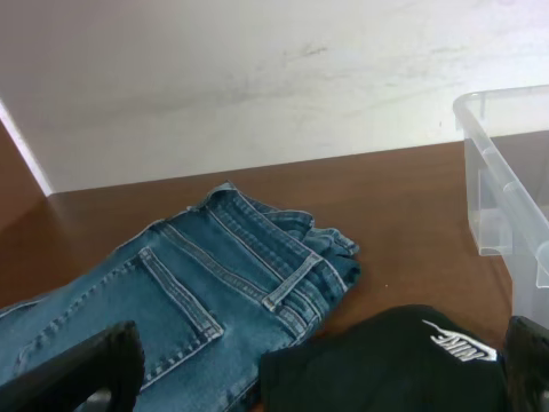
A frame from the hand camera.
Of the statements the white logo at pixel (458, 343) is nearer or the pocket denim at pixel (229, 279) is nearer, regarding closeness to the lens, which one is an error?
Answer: the pocket denim is nearer
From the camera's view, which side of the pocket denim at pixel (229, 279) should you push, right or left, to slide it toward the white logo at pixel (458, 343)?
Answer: left
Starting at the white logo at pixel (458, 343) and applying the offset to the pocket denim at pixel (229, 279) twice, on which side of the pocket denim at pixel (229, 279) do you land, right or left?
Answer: left
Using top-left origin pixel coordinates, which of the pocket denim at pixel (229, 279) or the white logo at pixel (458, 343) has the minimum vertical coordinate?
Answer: the pocket denim
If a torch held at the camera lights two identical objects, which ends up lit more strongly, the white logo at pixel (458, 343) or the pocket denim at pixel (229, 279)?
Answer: the white logo
